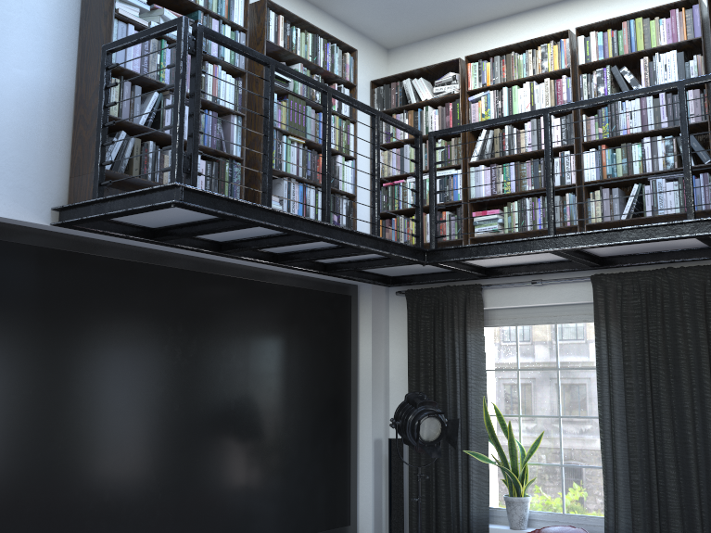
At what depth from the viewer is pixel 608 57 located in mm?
5668

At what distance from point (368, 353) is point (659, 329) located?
2260 millimetres

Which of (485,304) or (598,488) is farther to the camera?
(485,304)

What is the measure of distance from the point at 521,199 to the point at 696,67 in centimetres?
146

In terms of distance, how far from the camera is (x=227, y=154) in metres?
4.99

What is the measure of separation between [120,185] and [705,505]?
4.02 meters

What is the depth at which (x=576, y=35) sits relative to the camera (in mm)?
5803

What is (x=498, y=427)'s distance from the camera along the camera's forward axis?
6.27 metres

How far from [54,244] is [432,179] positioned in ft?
8.16

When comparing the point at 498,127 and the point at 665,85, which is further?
the point at 498,127

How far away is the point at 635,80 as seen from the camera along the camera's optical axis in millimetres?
5537

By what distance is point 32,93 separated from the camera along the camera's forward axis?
4283 mm

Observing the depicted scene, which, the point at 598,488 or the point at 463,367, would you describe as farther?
the point at 463,367

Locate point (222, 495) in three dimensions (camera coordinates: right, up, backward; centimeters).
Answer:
(-84, -145, -530)

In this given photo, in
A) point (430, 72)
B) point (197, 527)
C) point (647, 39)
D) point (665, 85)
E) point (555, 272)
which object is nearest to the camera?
point (665, 85)

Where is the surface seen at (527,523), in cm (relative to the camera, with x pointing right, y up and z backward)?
(126, -187, -603)

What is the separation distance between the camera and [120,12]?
14.4 feet

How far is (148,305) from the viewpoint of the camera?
4937mm

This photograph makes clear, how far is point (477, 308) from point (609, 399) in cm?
119

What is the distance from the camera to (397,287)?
6.80 metres

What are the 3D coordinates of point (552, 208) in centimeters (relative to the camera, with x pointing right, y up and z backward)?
(122, 36, -507)

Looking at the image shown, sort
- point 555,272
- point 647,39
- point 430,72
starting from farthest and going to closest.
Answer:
point 430,72
point 555,272
point 647,39

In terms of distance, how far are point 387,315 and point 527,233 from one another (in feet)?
4.84
